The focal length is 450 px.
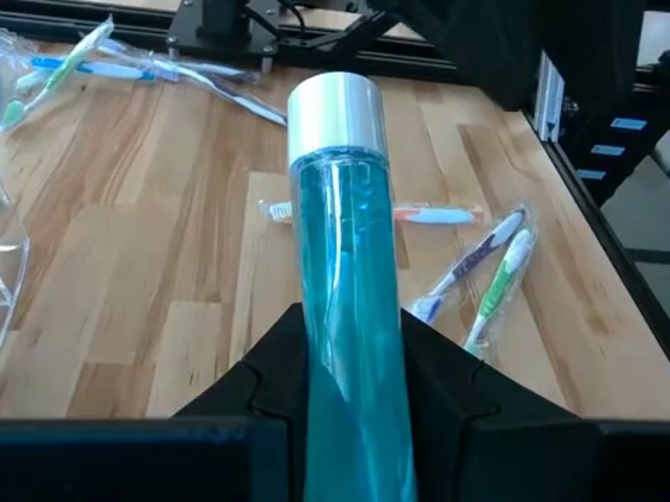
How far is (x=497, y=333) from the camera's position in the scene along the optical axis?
34.3 cm

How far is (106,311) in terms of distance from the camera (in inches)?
11.70

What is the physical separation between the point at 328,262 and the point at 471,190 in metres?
0.40

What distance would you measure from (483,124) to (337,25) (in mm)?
259

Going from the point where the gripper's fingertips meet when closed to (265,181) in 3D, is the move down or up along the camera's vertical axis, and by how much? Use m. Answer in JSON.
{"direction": "up", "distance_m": 0.084}

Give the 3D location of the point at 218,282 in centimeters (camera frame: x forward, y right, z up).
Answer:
(33.0, -8.7, -2.3)

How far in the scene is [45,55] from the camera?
498mm

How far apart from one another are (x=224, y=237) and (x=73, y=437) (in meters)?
0.34

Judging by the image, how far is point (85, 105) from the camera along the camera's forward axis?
1.485 feet

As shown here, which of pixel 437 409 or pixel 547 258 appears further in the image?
pixel 547 258

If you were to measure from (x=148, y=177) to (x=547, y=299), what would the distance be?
355mm

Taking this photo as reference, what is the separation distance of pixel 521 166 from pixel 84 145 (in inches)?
17.68

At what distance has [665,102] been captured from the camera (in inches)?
25.68

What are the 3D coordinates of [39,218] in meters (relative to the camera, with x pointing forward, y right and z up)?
(0.341, -0.234, 0.026)

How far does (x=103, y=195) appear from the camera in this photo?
1.213 ft

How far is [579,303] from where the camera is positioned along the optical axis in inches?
14.94

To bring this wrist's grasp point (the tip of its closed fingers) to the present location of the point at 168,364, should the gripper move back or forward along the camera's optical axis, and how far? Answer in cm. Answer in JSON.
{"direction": "forward", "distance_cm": 17.0}

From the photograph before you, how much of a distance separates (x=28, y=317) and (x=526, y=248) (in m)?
0.39

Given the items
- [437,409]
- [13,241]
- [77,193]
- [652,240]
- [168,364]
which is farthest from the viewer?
[652,240]

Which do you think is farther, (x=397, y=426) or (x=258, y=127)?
(x=258, y=127)

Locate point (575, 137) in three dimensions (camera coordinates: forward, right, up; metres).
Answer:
(0.674, 0.344, 0.163)

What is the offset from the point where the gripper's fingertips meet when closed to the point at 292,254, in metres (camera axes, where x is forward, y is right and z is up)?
(0.251, -0.037, 0.017)

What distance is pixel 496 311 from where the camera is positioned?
13.92 inches

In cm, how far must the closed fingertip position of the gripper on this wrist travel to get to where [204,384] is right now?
19.7

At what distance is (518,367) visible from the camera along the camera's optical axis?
1.070 ft

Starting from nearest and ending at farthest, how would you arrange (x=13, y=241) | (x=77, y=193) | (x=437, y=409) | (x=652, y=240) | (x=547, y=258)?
(x=437, y=409)
(x=13, y=241)
(x=77, y=193)
(x=547, y=258)
(x=652, y=240)
